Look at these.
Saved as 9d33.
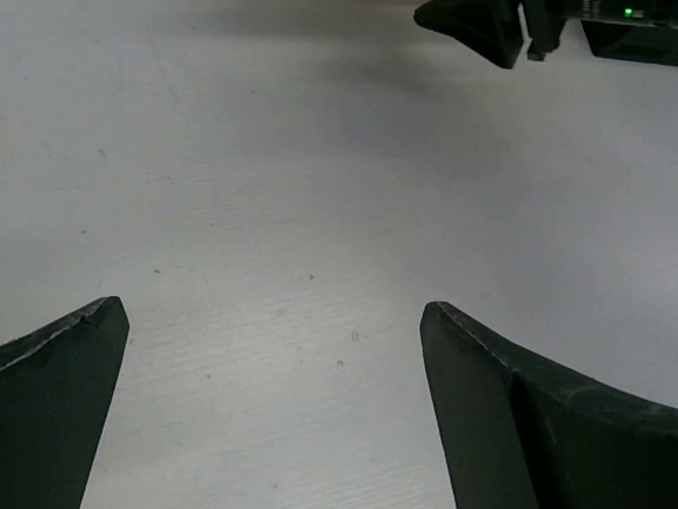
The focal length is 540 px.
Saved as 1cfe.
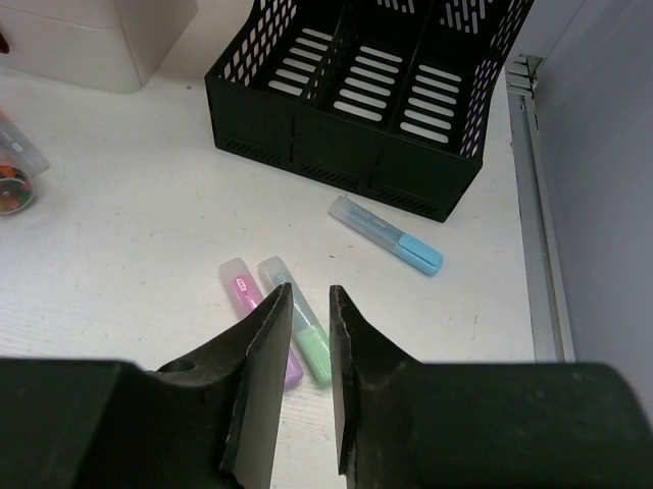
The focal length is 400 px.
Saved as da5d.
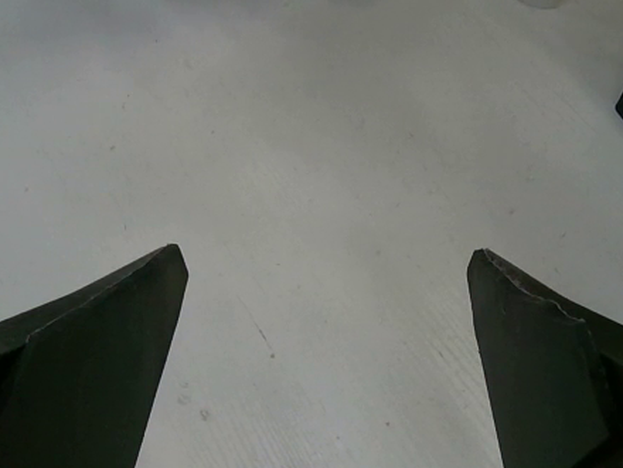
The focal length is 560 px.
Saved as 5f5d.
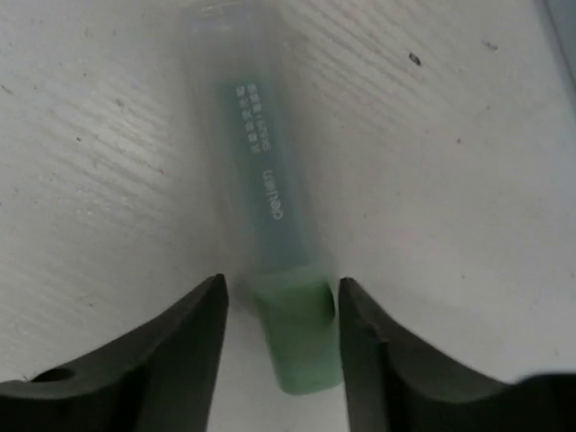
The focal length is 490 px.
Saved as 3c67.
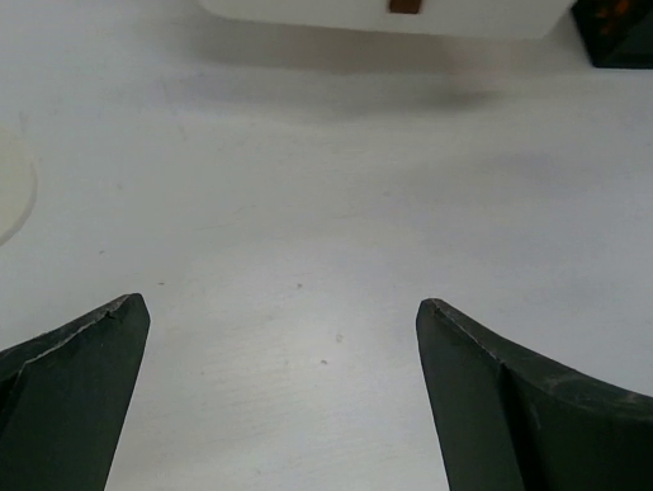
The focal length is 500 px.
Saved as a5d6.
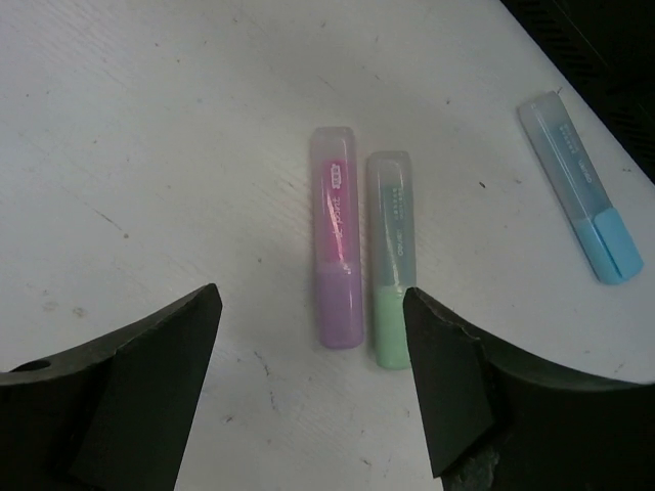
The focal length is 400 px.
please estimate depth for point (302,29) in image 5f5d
approximately 131 mm
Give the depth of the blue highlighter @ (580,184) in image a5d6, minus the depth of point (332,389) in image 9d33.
-98 mm
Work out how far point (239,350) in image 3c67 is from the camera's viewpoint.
approximately 325 mm
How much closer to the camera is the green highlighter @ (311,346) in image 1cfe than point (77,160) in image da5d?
72 mm
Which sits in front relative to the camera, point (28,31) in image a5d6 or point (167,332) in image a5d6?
point (167,332) in image a5d6
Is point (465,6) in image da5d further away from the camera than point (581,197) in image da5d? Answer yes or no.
yes
